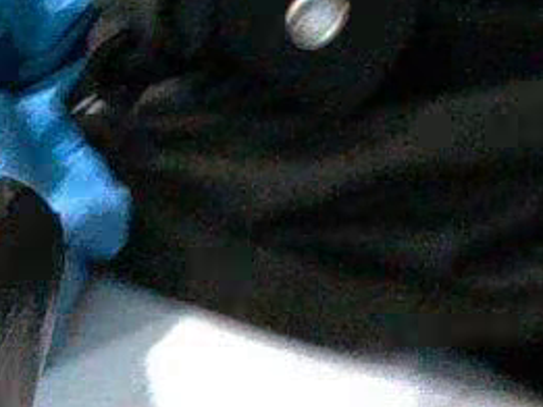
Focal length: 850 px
point [179, 102] ↔ the black garment near [460, 109] distance:
7cm.
less depth (point [127, 1] vs point [525, 198]):
Point [525, 198].
direct distance point [496, 75]–point [200, 67]:
7cm.
the black garment near [460, 109] z distance from camera:
19cm.
point [190, 40] camera range:
20cm.
viewer distance to point [523, 75]:
20cm.
measured depth of point [200, 67]:
21cm.
